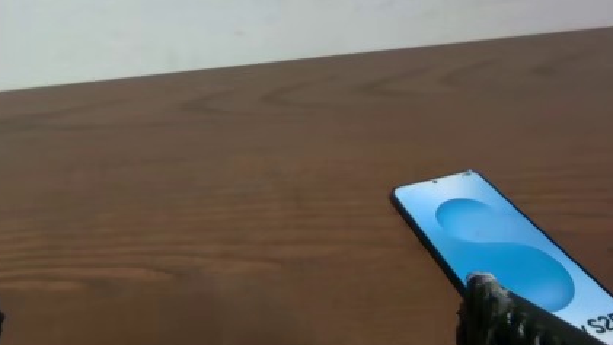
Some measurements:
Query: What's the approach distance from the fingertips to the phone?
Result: 18.5 centimeters.
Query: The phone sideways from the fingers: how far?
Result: Right by 16.1 centimeters.
